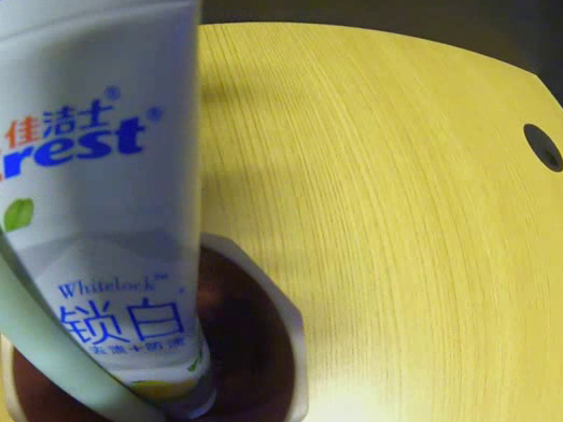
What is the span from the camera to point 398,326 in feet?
0.596

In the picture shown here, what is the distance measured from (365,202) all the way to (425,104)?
132 mm

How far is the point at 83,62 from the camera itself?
0.126 feet

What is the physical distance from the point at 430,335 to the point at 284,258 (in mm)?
103

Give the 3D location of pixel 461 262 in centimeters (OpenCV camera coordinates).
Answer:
(12.1, 3.1, 20.7)

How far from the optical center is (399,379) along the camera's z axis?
16.9cm

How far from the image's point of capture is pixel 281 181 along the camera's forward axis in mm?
206

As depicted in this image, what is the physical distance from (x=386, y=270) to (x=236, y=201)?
3.83 inches

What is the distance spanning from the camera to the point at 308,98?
240 mm

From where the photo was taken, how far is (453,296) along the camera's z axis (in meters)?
0.196

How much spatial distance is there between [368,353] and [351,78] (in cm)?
22.1

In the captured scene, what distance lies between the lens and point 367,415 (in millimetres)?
158

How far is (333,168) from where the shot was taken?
0.709 ft

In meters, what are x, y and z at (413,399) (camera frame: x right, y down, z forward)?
(0.087, 0.115, 0.166)

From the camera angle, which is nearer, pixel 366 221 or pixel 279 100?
pixel 366 221

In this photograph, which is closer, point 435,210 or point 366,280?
point 366,280

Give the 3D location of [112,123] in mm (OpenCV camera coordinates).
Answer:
(-23, -15, 45)

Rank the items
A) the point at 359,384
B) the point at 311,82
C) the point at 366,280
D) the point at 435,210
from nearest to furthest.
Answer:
the point at 359,384, the point at 366,280, the point at 435,210, the point at 311,82

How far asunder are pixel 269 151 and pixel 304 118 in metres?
0.041

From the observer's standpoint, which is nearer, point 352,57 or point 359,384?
point 359,384

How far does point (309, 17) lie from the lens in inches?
10.54

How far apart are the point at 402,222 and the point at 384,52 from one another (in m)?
0.192

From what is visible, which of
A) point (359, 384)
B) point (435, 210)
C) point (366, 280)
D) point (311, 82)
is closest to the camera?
point (359, 384)
